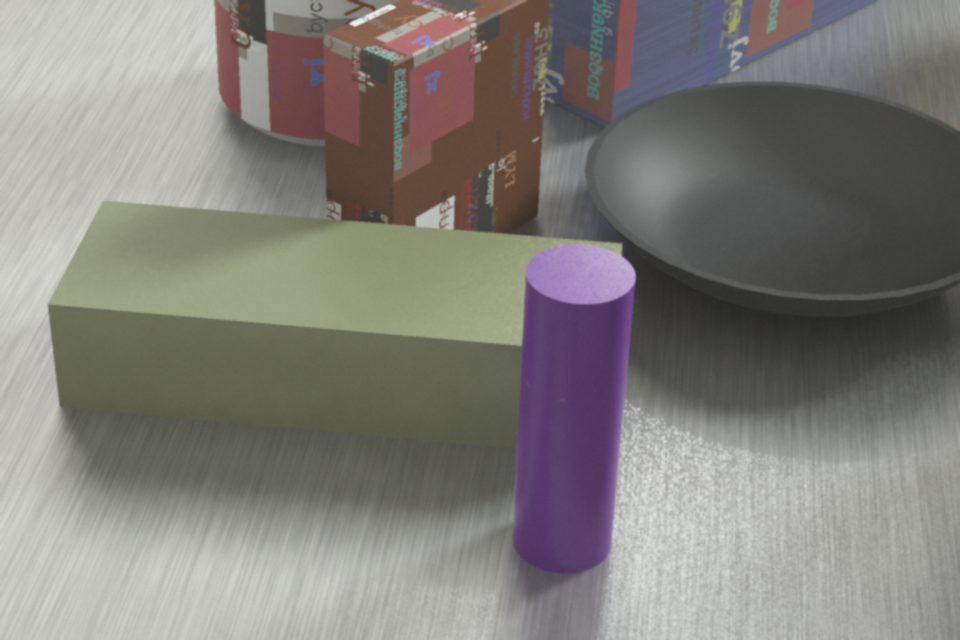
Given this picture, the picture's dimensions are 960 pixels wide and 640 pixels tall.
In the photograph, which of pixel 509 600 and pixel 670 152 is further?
pixel 670 152

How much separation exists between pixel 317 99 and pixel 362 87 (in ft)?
0.339

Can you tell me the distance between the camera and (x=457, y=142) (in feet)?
1.974

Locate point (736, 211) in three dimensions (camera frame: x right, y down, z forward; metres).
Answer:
(0.087, -0.037, 0.656)

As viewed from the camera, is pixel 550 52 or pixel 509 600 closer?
pixel 509 600

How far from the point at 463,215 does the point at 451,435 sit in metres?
0.096

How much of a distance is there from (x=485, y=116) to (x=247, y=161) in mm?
112

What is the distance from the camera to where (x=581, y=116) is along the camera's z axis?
2.346 ft

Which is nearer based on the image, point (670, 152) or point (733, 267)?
point (733, 267)

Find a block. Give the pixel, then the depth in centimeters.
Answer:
(296, 323), 53.6 centimeters

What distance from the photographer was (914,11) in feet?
2.629

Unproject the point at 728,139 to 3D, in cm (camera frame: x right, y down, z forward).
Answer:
(8.7, -6.3, 67.8)

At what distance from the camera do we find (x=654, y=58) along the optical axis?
2.321ft

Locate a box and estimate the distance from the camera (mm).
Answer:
(437, 114), 588 mm

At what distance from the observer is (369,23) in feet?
1.912

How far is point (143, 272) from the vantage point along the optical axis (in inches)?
21.86

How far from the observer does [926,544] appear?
0.522 meters

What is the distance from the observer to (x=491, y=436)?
549 millimetres

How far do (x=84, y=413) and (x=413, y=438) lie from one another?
96 millimetres
